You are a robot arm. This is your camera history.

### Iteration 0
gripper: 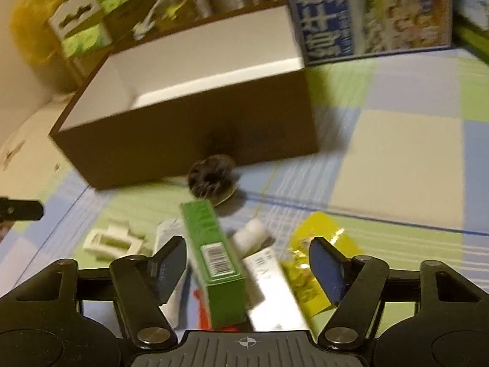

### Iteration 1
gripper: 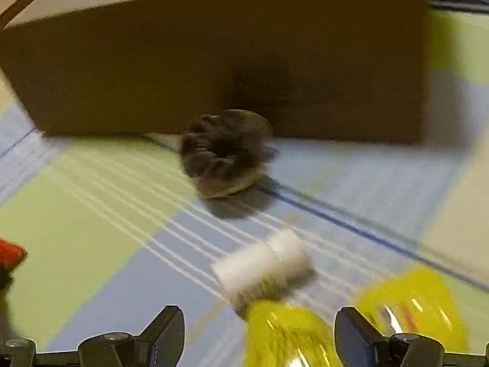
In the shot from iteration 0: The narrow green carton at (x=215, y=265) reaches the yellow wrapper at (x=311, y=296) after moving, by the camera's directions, 3.1 in right, 1.5 in down and 1.1 in forward.
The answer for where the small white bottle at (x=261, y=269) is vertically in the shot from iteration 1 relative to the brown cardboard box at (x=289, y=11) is down.
